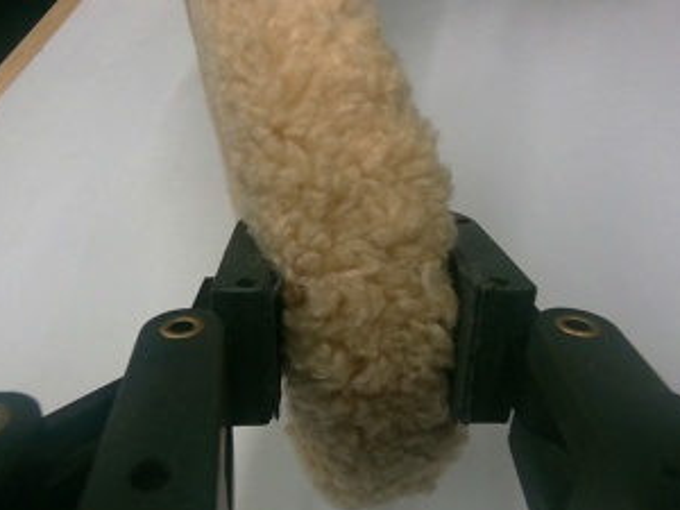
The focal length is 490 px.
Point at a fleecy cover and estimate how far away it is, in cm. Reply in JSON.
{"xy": [341, 227], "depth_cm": 9.1}
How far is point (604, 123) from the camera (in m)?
0.204
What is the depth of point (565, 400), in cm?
6.8
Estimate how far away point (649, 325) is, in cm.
15.6
